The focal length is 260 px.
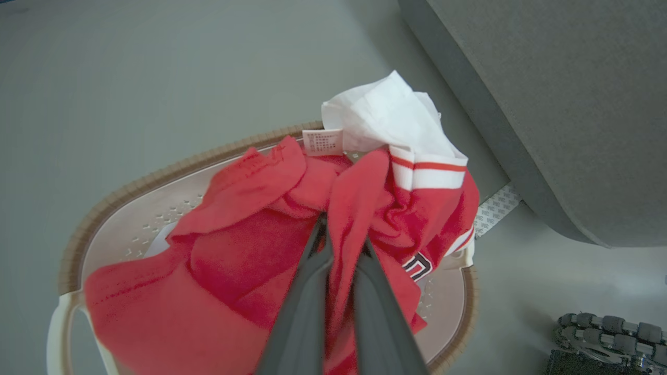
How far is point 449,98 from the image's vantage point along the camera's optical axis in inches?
17.42

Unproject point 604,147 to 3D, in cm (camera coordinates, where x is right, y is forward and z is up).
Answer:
(28.9, 25.5, 5.5)

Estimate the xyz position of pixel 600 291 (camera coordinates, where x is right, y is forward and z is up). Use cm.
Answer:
(48.2, 43.0, -16.9)

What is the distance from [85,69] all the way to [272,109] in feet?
0.85

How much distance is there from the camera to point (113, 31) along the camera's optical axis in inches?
13.59

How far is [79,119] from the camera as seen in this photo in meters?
0.31

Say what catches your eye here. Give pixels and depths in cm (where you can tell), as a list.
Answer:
- seat (573, 104): 26.1 cm
- patterned tape strip (497, 208): 41.3 cm
- floor (156, 77): 34.7 cm
- care label (322, 142)
- basket (156, 180): 19.1 cm
- red clothing (235, 250)

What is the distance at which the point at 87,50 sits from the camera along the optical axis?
33.2 centimetres

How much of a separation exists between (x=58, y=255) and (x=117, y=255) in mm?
162

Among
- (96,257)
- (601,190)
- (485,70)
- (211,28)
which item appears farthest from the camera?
(211,28)

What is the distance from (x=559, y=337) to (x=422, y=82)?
1.567 ft

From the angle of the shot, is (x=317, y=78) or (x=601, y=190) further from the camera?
(x=317, y=78)

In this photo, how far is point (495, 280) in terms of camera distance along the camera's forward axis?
0.39 m

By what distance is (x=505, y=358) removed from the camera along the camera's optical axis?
373mm

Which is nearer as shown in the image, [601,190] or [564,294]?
[601,190]

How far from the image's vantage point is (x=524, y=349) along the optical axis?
1.253 ft

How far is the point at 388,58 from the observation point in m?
0.44

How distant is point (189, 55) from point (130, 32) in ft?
0.30
